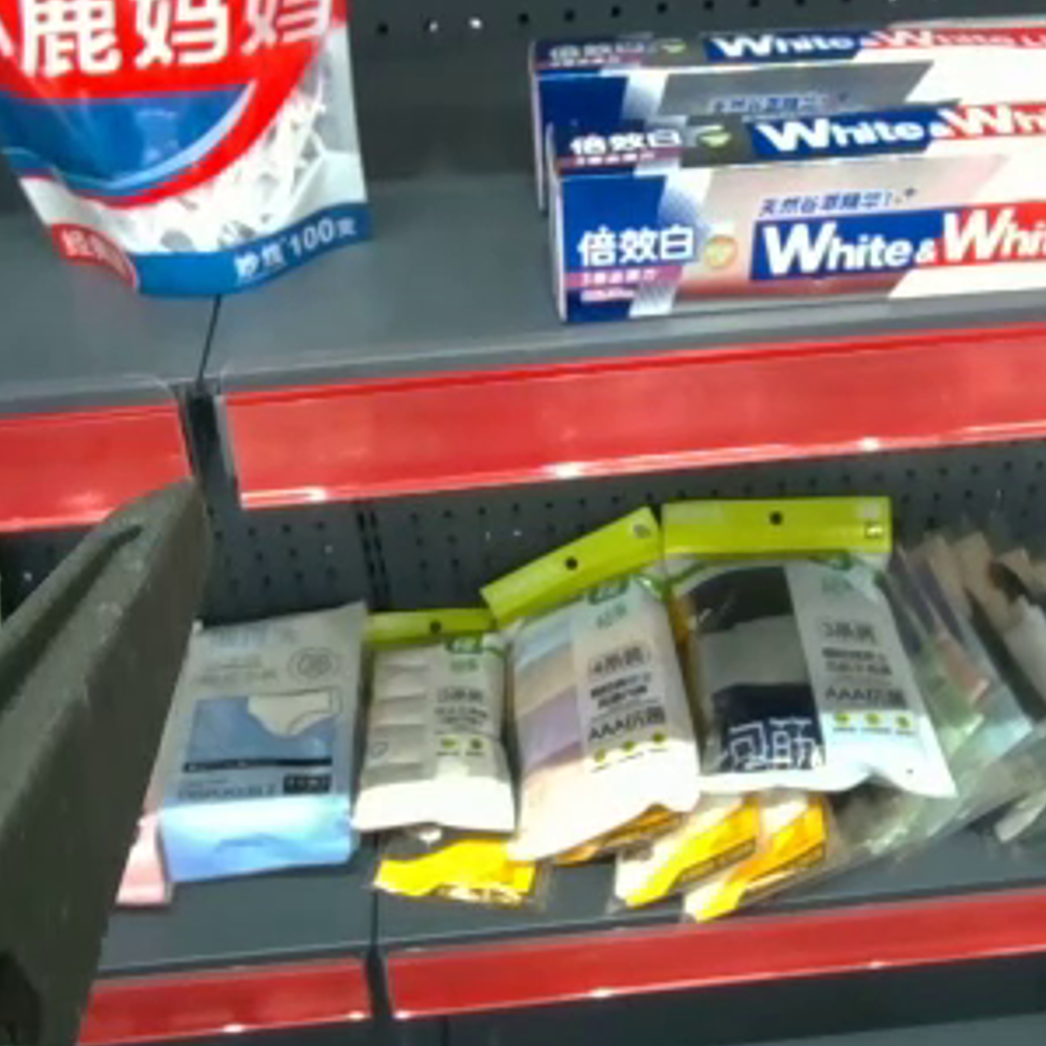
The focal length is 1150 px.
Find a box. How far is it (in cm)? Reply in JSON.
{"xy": [1033, 194], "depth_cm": 38.2}
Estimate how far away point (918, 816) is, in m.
0.679
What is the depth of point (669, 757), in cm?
68.8
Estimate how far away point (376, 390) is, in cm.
38.6
